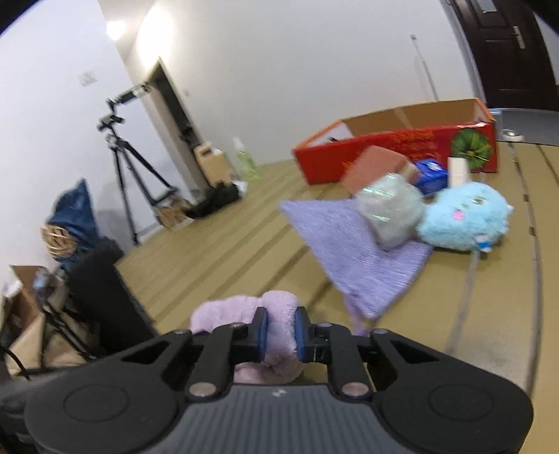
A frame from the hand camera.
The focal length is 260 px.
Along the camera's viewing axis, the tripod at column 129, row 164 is 95 centimetres out.
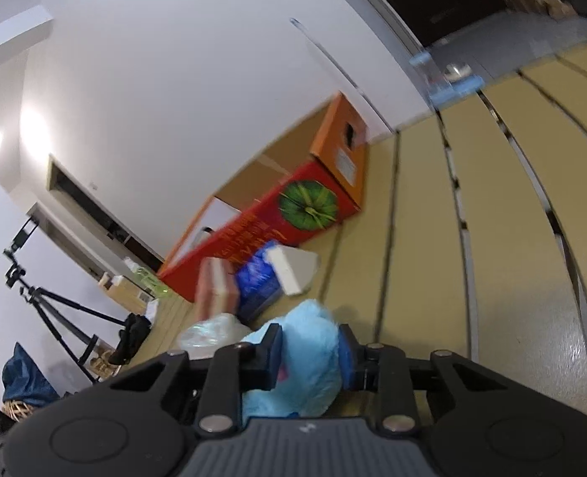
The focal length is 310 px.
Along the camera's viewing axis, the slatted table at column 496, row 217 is 16 centimetres out.
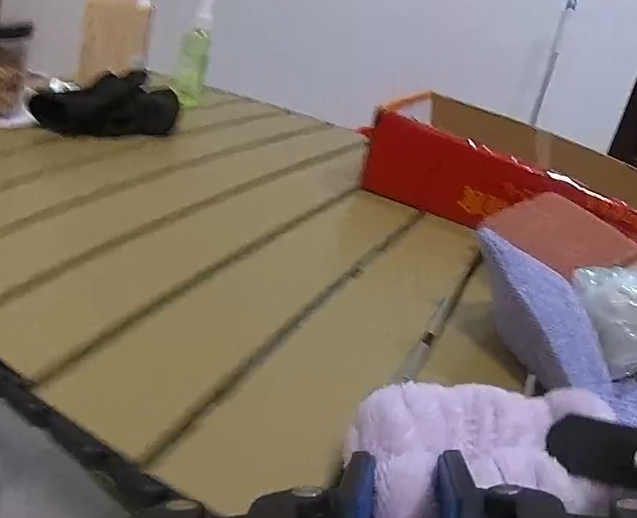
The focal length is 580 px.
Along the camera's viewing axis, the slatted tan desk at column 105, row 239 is 32 centimetres out.
